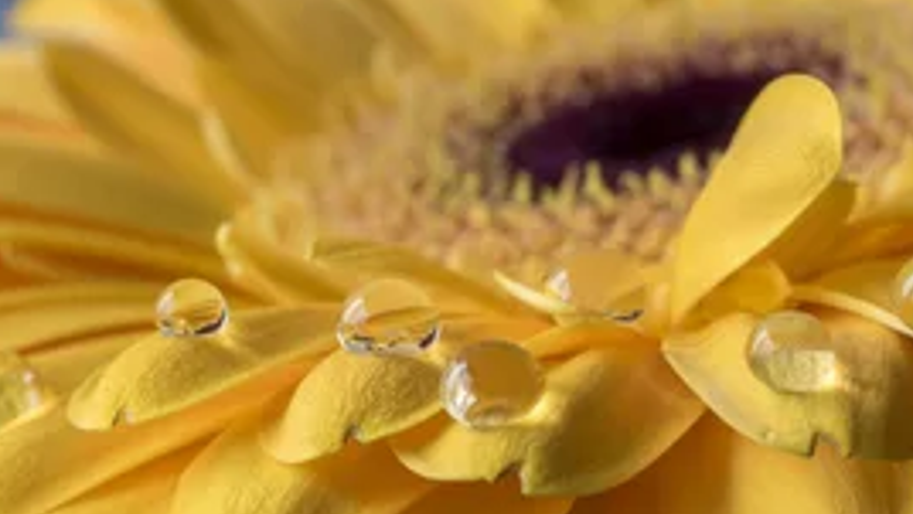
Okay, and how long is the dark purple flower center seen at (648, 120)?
1.7 cm end to end.

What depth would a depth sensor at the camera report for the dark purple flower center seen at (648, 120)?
It's about 19.9 cm away.

